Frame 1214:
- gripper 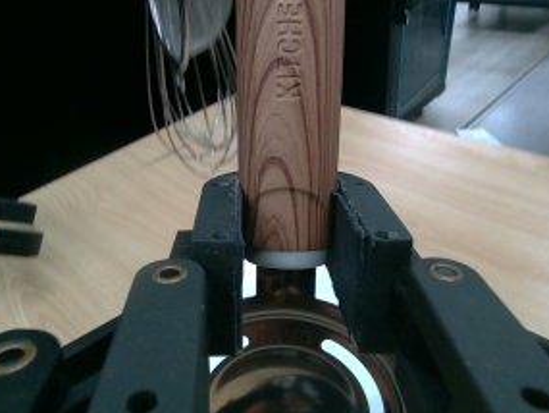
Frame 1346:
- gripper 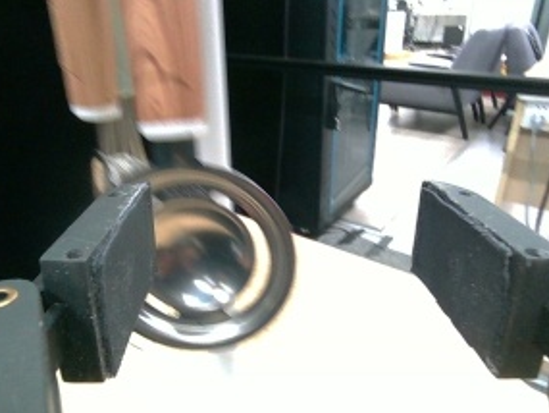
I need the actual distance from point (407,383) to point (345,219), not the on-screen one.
163.7 cm.
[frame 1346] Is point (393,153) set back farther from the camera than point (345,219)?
Yep.
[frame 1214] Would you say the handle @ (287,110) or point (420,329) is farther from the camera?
The handle @ (287,110).
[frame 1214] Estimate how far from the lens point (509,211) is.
39.2 cm.
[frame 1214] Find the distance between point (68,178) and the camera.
53.5 cm.
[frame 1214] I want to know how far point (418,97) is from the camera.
190.7 cm.
